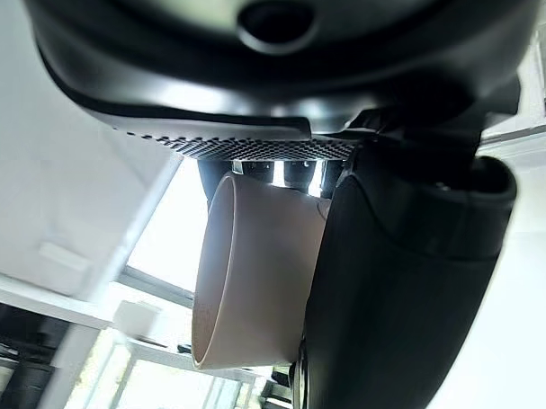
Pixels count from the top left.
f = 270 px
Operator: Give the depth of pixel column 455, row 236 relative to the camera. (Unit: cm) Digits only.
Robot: 5.2
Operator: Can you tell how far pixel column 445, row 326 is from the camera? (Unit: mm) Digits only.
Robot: 60
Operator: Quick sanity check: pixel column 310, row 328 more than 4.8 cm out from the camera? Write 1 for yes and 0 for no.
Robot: 1
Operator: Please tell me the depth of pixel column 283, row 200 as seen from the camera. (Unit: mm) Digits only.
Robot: 111
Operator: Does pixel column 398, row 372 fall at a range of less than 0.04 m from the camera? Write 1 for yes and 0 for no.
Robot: 0
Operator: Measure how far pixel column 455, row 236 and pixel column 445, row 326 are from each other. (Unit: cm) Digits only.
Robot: 2.4
